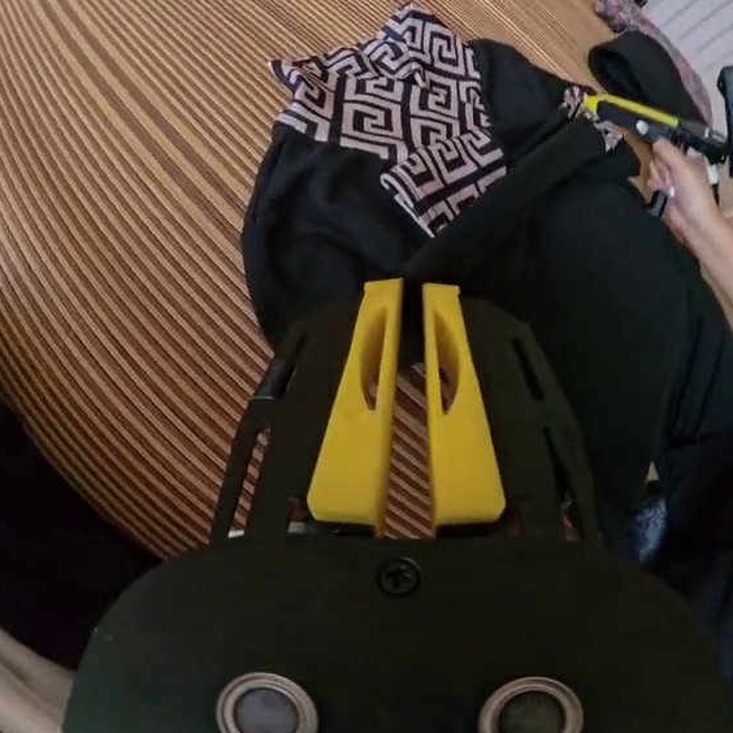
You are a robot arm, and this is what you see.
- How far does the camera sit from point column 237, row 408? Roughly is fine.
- 242 mm, roughly.
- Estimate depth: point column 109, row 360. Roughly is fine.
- 217 mm, roughly.
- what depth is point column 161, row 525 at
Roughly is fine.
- Estimated at 221 mm.
